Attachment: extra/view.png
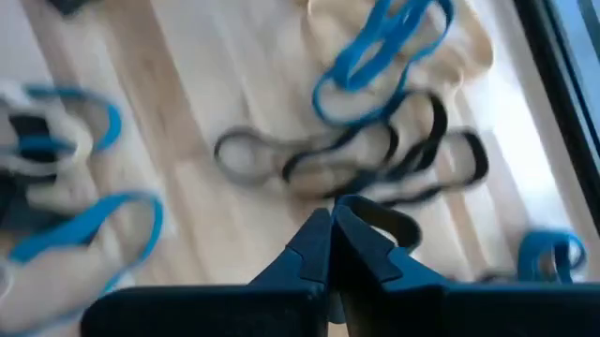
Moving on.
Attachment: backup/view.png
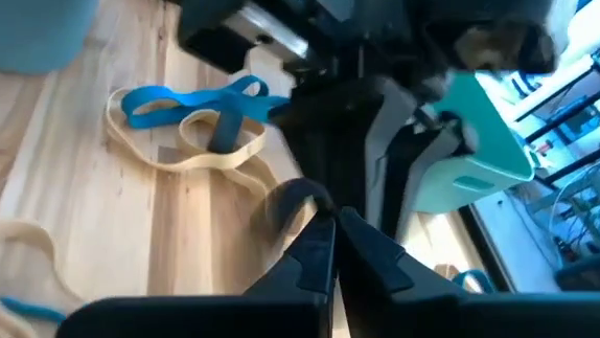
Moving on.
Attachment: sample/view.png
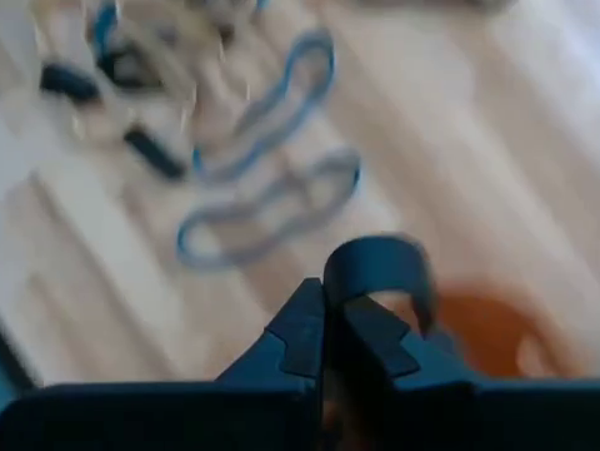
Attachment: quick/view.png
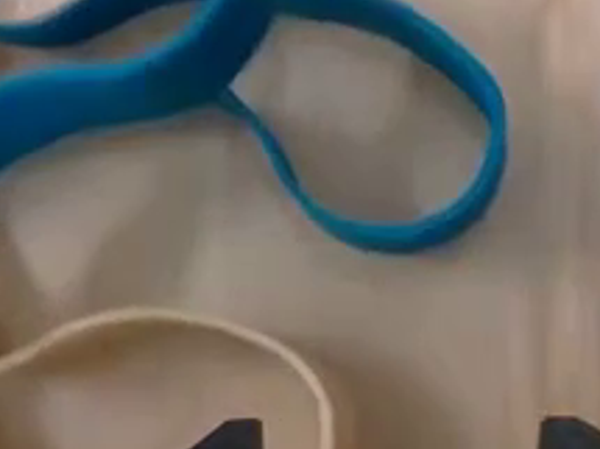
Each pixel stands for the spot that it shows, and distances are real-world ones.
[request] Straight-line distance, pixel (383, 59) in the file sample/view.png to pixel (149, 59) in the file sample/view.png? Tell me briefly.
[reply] Roughly 19.8 cm.
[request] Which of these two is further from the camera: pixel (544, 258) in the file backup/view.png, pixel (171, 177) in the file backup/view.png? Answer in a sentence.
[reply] The more distant is pixel (544, 258) in the file backup/view.png.
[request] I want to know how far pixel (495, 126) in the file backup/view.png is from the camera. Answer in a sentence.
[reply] I'd say 44.4 cm.
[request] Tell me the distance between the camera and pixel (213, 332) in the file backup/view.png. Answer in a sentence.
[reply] It's 3.5 cm away.
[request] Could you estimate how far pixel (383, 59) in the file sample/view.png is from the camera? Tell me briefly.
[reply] 34.4 cm.
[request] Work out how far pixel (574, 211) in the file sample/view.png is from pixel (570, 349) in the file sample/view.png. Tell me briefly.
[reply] About 11.2 cm, straight-line.
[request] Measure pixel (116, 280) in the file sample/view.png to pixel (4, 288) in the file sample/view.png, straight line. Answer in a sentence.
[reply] I'd say 9.3 cm.
